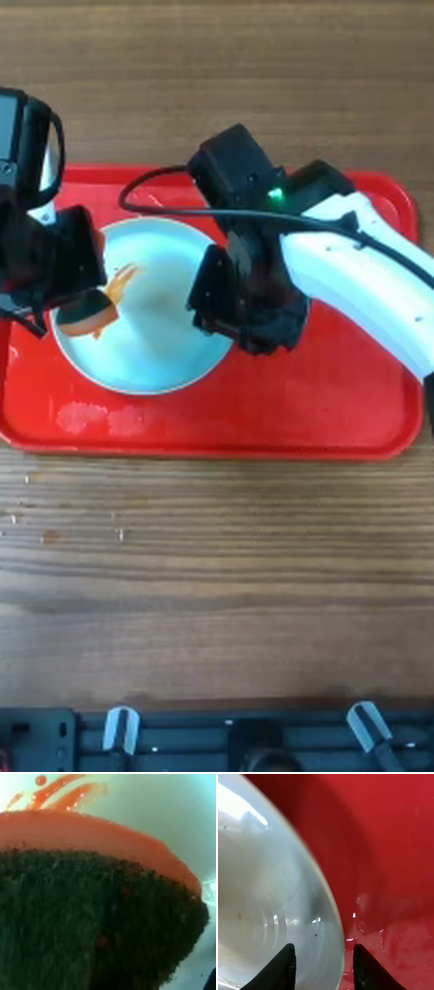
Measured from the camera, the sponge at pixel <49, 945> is 3 inches away.
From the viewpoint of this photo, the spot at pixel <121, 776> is 8 inches away.
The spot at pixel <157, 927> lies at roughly 3 inches from the camera.
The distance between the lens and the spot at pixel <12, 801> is 8 inches.
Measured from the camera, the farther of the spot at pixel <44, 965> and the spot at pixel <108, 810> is the spot at pixel <108, 810>.
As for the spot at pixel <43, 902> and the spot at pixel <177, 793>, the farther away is the spot at pixel <177, 793>.
